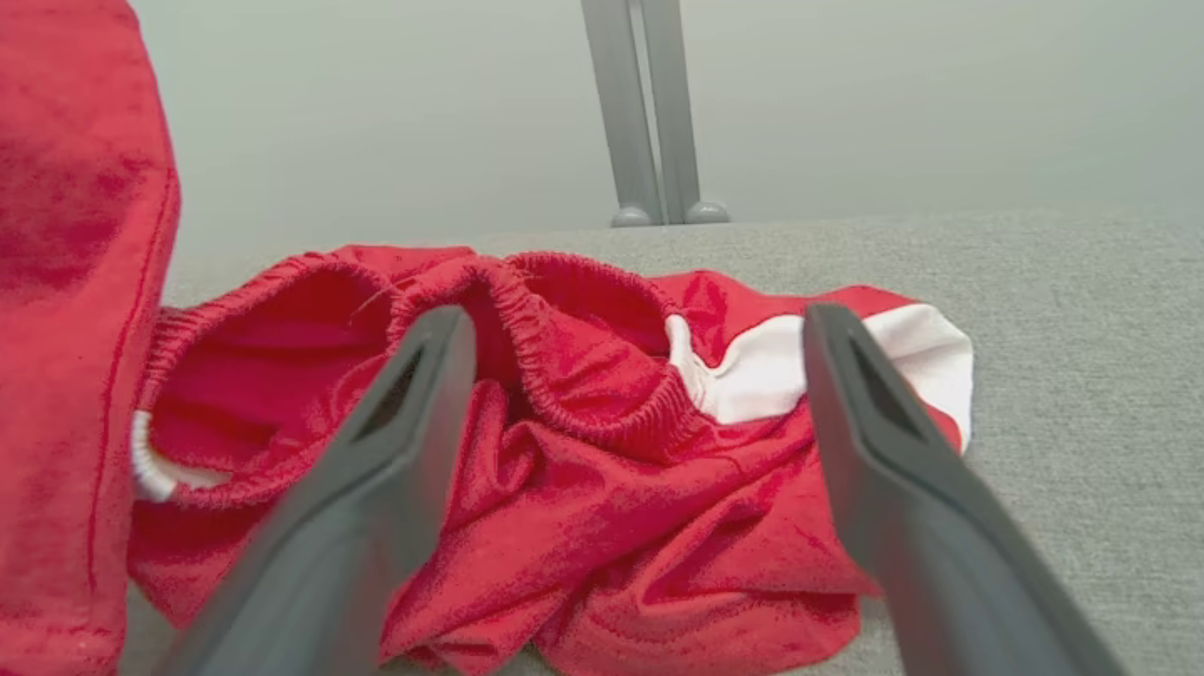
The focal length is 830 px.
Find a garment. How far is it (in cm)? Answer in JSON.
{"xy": [607, 569], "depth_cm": 20.4}
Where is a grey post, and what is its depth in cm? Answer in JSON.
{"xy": [630, 0], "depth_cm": 67.1}
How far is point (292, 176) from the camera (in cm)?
81.9
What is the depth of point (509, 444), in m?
0.21
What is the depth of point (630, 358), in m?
0.23
